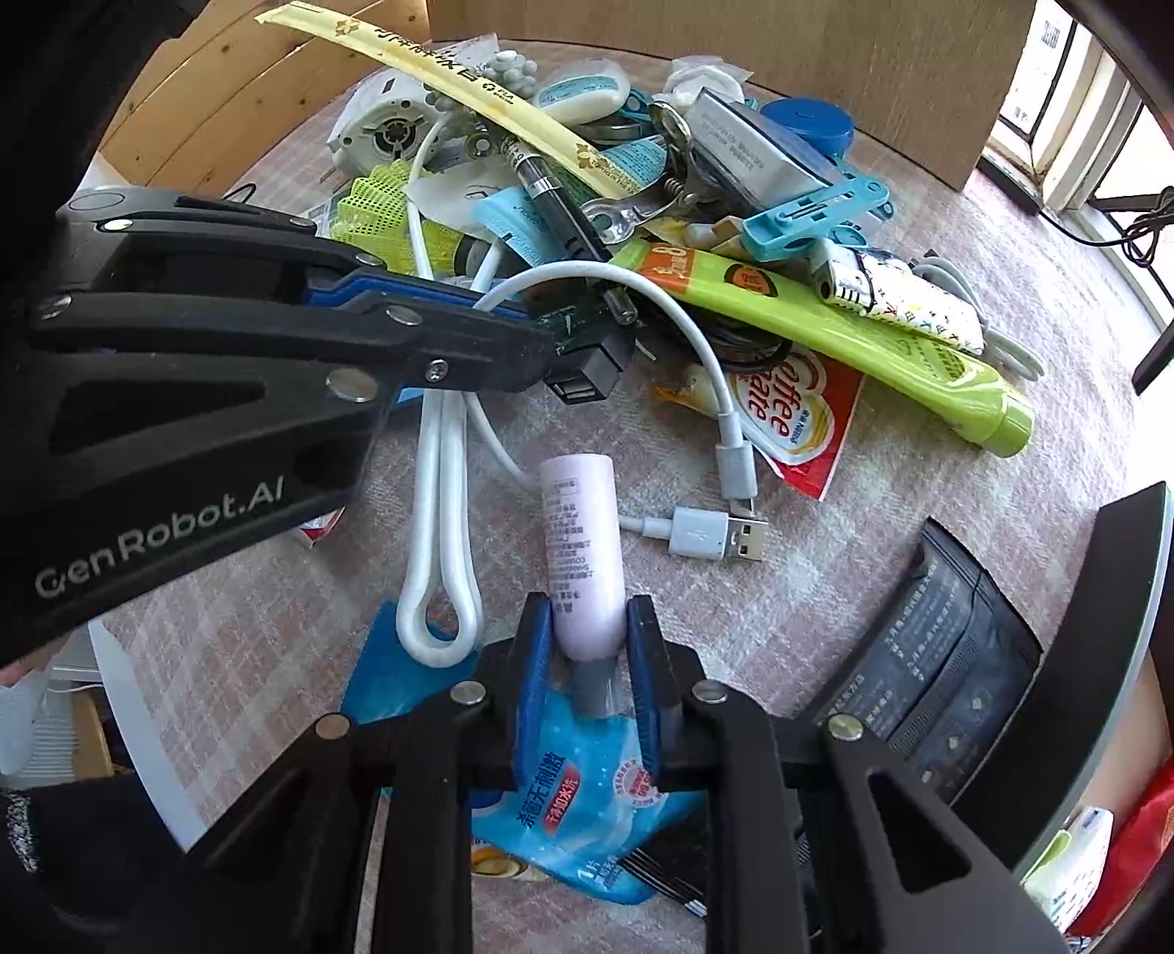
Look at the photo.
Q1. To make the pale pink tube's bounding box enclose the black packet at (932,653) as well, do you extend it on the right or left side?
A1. Right

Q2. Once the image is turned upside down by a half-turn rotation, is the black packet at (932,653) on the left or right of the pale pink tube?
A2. Left

